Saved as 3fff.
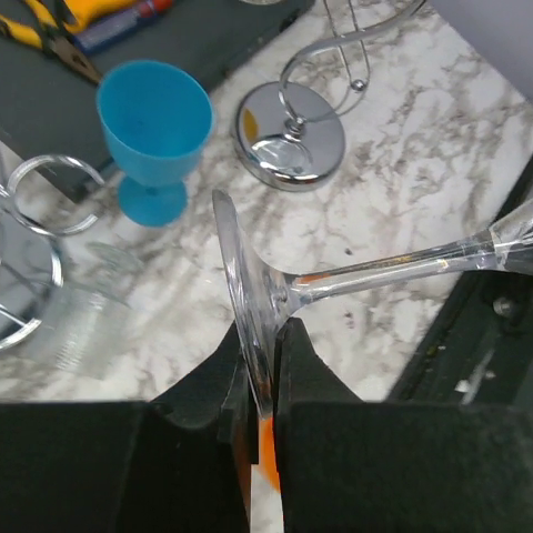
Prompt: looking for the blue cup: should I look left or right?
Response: Left

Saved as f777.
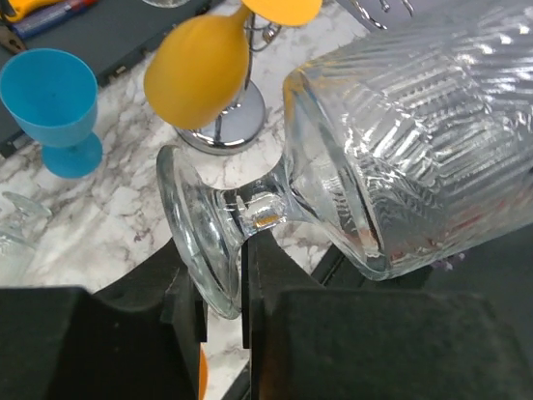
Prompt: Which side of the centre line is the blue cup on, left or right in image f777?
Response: Left

